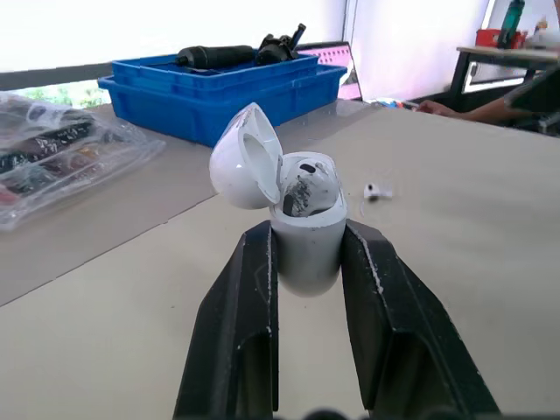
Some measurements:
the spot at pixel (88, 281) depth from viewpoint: 214 millimeters
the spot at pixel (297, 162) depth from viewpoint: 103 millimeters
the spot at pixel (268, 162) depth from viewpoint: 92 millimeters
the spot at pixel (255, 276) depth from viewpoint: 69 millimeters
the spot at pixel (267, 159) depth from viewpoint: 92 millimeters
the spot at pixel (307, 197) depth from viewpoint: 86 millimeters
